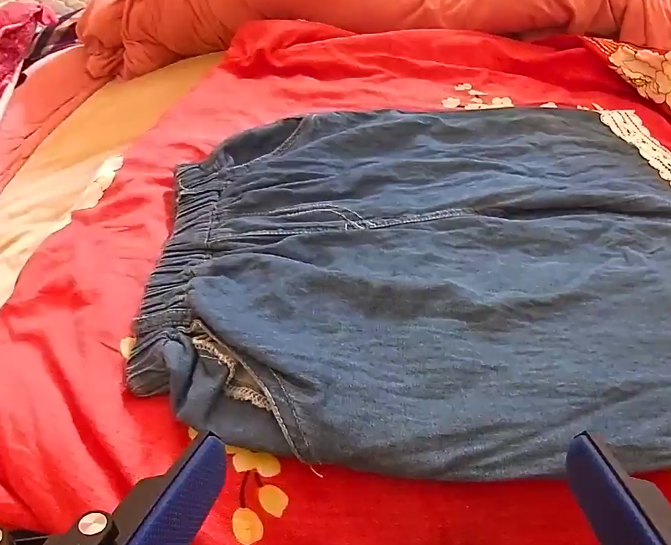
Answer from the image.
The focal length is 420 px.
The surface at column 274, row 213 and the surface at column 259, row 166 sit about 5.5 cm from each other.
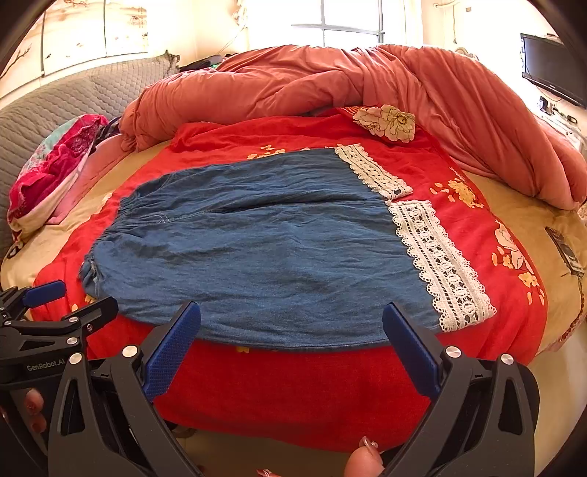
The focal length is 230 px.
The surface at column 194, row 243 and the surface at column 306, row 305 sit about 16.3 cm from each other.
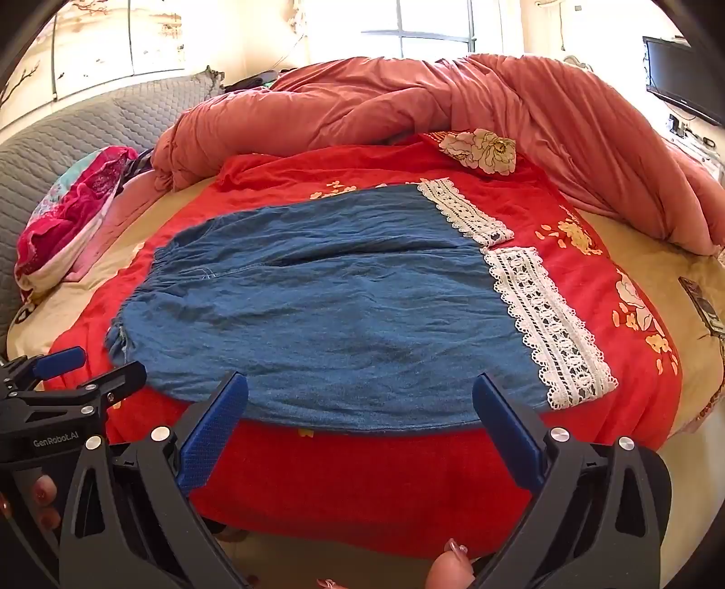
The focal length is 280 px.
The surface at column 490, row 147 and the surface at column 335, row 385 sit about 50.8 cm from each other.
